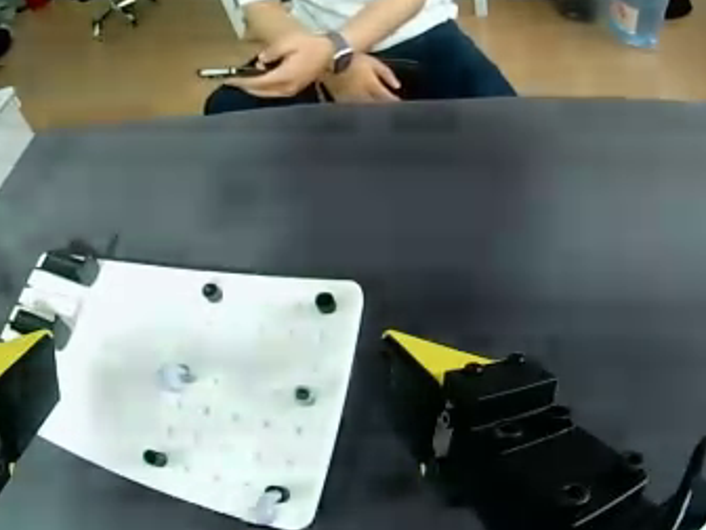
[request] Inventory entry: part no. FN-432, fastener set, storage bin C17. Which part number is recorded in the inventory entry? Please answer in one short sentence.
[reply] The recorded part number is FN-432.
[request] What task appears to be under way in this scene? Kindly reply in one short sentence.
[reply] A two-armed robot appears to be set up to handle the small pieces on a white board.
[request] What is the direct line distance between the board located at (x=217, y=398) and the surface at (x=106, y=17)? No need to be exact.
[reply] 133 in or so.
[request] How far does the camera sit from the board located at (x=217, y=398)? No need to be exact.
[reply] The depth is 10 in.
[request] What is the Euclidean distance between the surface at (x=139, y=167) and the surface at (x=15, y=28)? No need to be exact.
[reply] About 190 in.
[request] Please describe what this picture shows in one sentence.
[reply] A dark table holds a white board with several small black and translucent pieces on it, with black and yellow grippers at the left and right, while a seated person is partly visible on the far side.
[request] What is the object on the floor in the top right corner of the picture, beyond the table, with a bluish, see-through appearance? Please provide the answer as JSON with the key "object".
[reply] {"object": "a large clear plastic water bottle"}
